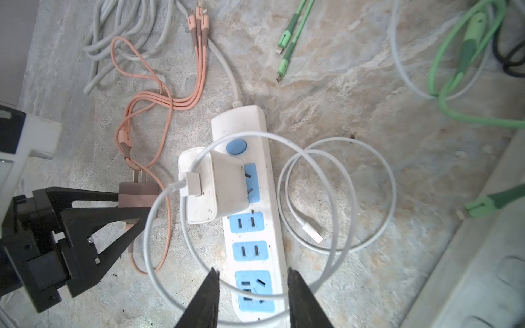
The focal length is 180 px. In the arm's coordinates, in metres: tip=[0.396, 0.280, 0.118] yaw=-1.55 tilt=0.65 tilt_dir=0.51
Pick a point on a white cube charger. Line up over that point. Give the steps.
White cube charger: at (219, 187)
Going straight down, the gripper lands at: (278, 246)
Error right in the picture ≈ -0.027 m
Error up in the picture ≈ 0.046 m
Picture right, in the arm's axes = (cos(yaw), sin(yaw)) = (cos(-1.55), sin(-1.55)) = (0.021, -1.000)
Picture up, in the arm's axes = (-sin(yaw), cos(yaw)) = (1.000, 0.021)
Move = error right × picture right + error up × picture up = -0.027 × (0.021, -1.000) + 0.046 × (1.000, 0.021) = (0.045, 0.028) m
Target = tip + move = (0.396, 0.280) + (0.045, 0.028) = (0.441, 0.308) m
Distance to move = √(0.045² + 0.028²) = 0.053 m
Already lined up (within 0.02 m)? 0.053 ≥ 0.02, so no
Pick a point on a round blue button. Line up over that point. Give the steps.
Round blue button: at (235, 146)
Going straight down, the gripper lands at: (278, 246)
Error right in the picture ≈ -0.038 m
Error up in the picture ≈ 0.084 m
Picture right, in the arm's axes = (cos(yaw), sin(yaw)) = (cos(-1.55), sin(-1.55)) = (0.021, -1.000)
Picture up, in the arm's axes = (-sin(yaw), cos(yaw)) = (1.000, 0.021)
Move = error right × picture right + error up × picture up = -0.038 × (0.021, -1.000) + 0.084 × (1.000, 0.021) = (0.083, 0.040) m
Target = tip + move = (0.396, 0.280) + (0.083, 0.040) = (0.479, 0.320) m
Distance to move = √(0.083² + 0.040²) = 0.092 m
Already lined up (within 0.02 m)? 0.092 ≥ 0.02, so no
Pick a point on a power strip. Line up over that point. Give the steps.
Power strip: at (241, 119)
Going straight down, the gripper lands at: (278, 246)
Error right in the picture ≈ -0.033 m
Error up in the picture ≈ 0.109 m
Picture right, in the arm's axes = (cos(yaw), sin(yaw)) = (cos(-1.55), sin(-1.55)) = (0.021, -1.000)
Picture up, in the arm's axes = (-sin(yaw), cos(yaw)) = (1.000, 0.021)
Move = error right × picture right + error up × picture up = -0.033 × (0.021, -1.000) + 0.109 × (1.000, 0.021) = (0.108, 0.035) m
Target = tip + move = (0.396, 0.280) + (0.108, 0.035) = (0.504, 0.315) m
Distance to move = √(0.108² + 0.035²) = 0.114 m
Already lined up (within 0.02 m)? 0.114 ≥ 0.02, so no
